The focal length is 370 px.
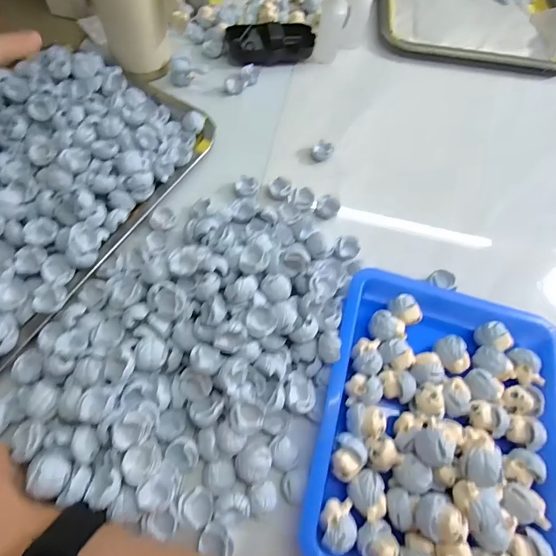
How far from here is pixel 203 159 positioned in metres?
0.388

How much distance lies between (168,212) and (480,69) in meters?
0.434

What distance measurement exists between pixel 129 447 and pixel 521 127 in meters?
0.522

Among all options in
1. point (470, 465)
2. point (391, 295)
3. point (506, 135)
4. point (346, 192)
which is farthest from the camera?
point (506, 135)

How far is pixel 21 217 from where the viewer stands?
12.06 inches

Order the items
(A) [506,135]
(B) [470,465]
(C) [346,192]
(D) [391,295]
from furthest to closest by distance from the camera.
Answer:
(A) [506,135] > (C) [346,192] > (D) [391,295] > (B) [470,465]

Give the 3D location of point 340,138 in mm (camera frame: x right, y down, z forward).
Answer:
(71, -161, 421)

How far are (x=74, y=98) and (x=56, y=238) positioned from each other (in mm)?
172

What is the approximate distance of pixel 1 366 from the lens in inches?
10.74

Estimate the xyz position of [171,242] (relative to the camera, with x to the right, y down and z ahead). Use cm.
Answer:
(-10.0, -3.4, 34.0)

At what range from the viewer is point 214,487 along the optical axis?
26.5 cm

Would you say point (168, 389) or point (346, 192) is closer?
point (168, 389)

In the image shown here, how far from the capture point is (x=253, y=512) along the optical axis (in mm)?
264

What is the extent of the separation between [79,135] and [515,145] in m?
0.471

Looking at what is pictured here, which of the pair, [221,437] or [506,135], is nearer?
[221,437]

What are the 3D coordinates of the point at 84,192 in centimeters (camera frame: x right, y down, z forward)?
(-16.5, -7.3, 30.3)

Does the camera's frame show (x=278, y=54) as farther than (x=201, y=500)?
Yes

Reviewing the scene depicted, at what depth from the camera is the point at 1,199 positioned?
0.295 meters

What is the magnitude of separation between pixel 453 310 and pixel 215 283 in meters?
0.209

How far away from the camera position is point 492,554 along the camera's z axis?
260 millimetres

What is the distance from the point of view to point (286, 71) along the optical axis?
45.0cm

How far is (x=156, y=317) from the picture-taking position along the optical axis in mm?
284

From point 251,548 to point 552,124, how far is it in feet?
1.766
